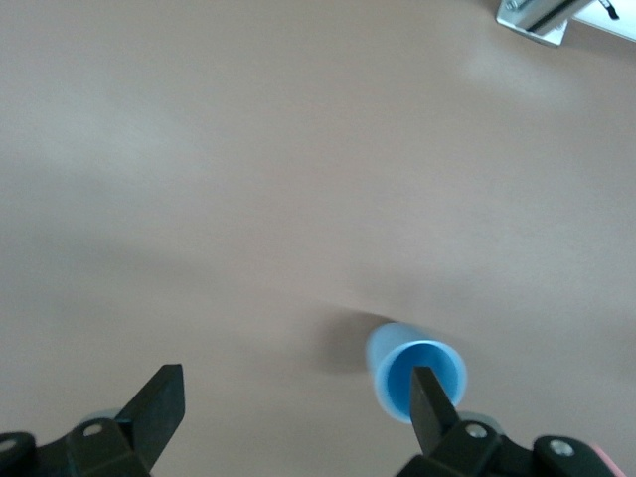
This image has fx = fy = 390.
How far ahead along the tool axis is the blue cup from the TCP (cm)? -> 16.6
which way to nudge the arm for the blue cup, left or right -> right
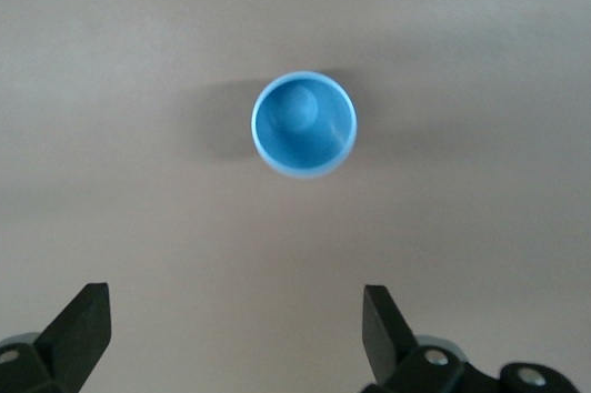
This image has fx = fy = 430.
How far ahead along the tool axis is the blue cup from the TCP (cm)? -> 25.8
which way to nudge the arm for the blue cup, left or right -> right
